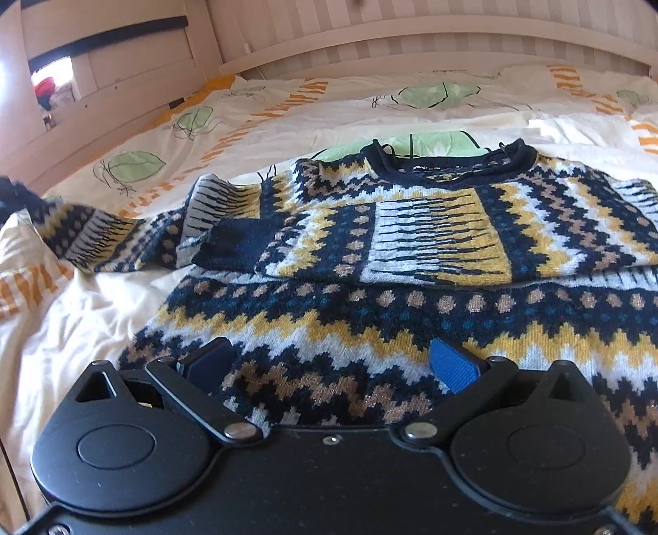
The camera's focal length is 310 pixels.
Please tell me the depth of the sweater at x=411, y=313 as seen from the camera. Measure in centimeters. ~15.4 centimeters
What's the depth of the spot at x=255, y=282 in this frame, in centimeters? ~21.1 centimeters
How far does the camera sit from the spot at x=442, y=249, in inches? ~7.3 inches
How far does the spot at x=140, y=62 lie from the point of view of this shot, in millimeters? ~792 millimeters
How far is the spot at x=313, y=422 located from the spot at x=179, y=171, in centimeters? ~66.6 centimeters
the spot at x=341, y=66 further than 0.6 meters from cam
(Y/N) Y
